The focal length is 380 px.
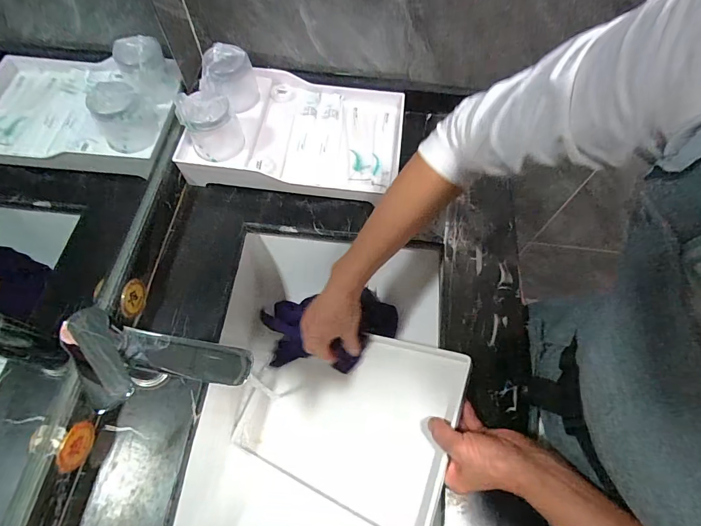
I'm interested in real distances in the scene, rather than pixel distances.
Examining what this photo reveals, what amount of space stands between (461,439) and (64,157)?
2.141ft

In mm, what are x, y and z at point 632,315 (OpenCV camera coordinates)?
(176, 32, 237)

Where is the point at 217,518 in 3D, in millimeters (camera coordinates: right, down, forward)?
(-179, 344, 511)

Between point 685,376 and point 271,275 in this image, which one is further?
point 271,275

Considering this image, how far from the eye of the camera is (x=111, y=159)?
559mm

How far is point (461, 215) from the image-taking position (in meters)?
0.591

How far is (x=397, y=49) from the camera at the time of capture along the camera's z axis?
0.599 metres

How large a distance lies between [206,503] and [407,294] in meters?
0.422

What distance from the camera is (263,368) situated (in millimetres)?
605

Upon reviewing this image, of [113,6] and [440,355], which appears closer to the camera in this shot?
[440,355]

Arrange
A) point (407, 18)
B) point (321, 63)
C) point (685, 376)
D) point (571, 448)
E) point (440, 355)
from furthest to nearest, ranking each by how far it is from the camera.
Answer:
1. point (321, 63)
2. point (407, 18)
3. point (440, 355)
4. point (571, 448)
5. point (685, 376)

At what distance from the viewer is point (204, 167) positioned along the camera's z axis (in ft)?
1.830

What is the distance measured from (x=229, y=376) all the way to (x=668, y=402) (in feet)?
1.114

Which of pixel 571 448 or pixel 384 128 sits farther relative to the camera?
pixel 384 128

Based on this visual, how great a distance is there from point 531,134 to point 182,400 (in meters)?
0.469

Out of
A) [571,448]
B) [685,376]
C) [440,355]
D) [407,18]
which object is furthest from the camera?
[407,18]

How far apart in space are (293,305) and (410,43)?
450 millimetres

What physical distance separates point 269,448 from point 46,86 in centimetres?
71.5

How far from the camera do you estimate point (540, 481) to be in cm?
34.9

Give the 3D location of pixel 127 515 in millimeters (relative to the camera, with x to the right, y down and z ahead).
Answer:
(-239, 271, 407)

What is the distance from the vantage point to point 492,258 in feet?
1.836

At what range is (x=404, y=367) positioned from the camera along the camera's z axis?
1.661ft

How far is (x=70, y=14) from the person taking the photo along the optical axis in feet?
1.989
